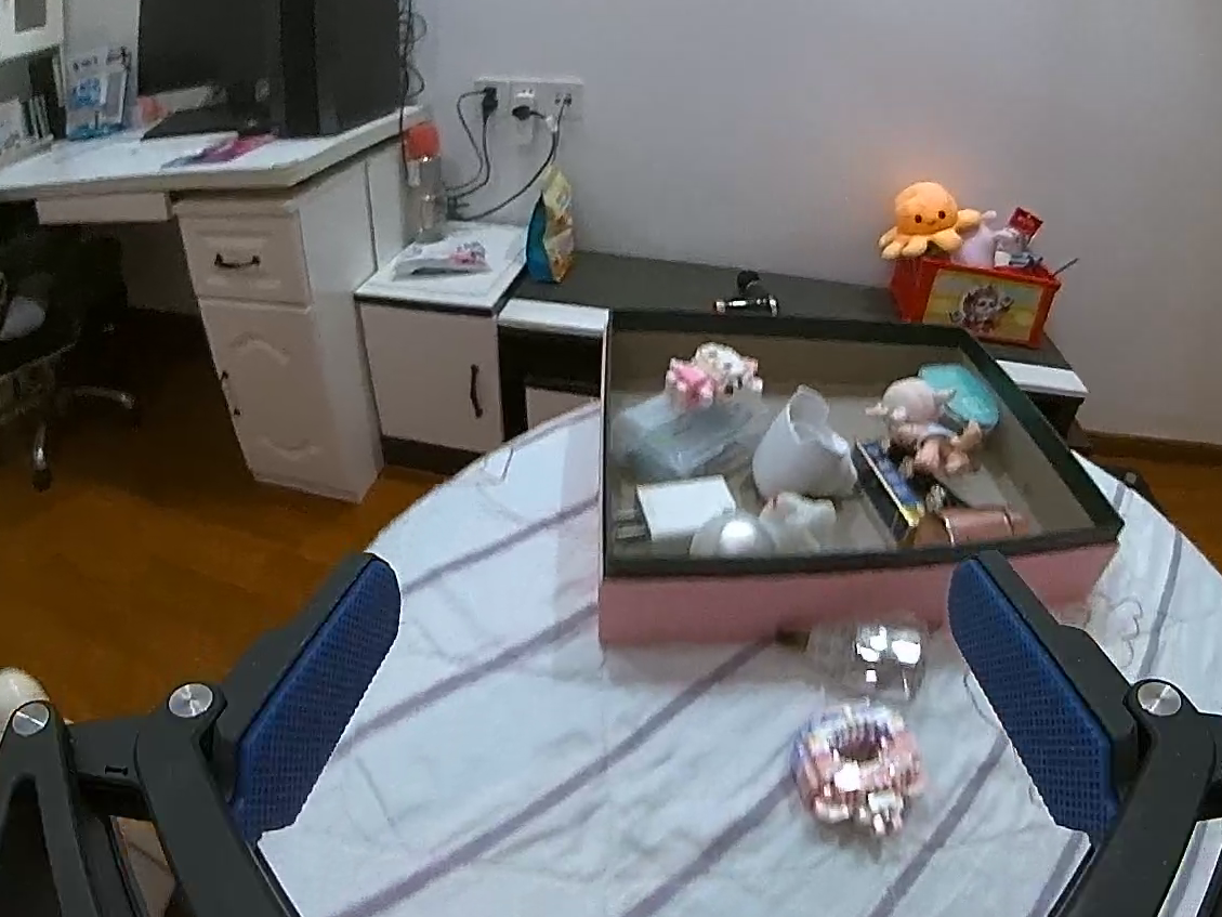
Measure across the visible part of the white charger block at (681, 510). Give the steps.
Real span ≈ 4.8 cm
Endpoints: (643, 516), (735, 503)
Apparent span = √((735 − 643)² + (516 − 503)²) = 93 px
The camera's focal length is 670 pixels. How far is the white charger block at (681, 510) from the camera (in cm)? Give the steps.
Depth = focal length × real span / apparent span = 670 × 4.8 / 93 = 34.6 cm
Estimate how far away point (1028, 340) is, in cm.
127.2
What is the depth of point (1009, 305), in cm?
124.1
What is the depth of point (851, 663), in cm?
27.8
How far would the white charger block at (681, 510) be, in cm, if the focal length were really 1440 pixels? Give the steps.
Depth = focal length × real span / apparent span = 1440 × 4.8 / 93 = 74.3 cm
